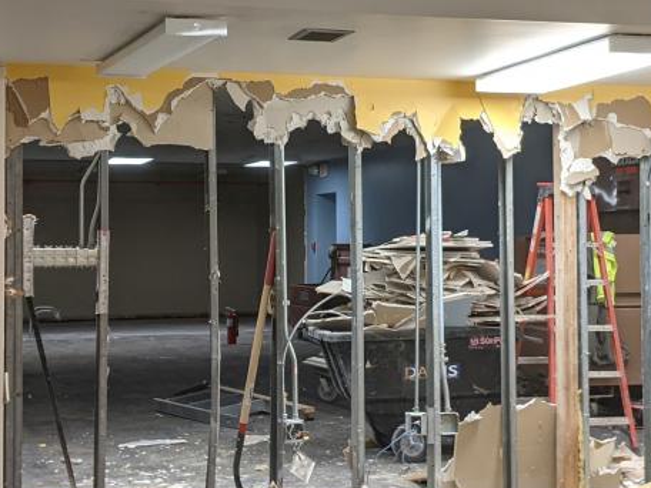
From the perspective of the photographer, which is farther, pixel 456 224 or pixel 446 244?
pixel 456 224

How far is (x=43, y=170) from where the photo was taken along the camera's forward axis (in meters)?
17.4

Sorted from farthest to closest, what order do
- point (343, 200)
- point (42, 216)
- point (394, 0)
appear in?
point (42, 216) > point (343, 200) > point (394, 0)

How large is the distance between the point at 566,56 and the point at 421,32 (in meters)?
0.70

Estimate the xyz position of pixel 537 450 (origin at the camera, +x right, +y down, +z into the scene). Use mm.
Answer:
(1021, 993, 5674)

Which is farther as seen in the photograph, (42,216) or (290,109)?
(42,216)

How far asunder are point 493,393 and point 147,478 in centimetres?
218

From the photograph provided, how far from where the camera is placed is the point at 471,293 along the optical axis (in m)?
7.19

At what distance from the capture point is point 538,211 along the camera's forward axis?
6.60 meters

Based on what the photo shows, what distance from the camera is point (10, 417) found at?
4.75 meters

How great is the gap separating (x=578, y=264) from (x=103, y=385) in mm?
2288

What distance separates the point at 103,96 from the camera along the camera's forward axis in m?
4.83

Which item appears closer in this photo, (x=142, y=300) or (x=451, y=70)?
(x=451, y=70)

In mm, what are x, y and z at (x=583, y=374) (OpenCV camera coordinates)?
(1229, 623, 5616)

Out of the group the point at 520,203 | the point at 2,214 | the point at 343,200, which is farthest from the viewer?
the point at 343,200

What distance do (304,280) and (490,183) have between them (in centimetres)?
784

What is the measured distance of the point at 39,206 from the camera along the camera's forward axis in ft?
59.9

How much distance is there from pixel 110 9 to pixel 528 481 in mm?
3215

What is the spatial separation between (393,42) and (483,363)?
3.40 m

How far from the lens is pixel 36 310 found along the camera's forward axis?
17.2 feet

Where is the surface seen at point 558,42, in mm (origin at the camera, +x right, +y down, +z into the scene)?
(848, -734, 4272)

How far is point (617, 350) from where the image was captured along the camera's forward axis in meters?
6.32

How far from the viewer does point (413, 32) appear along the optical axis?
4.04 metres
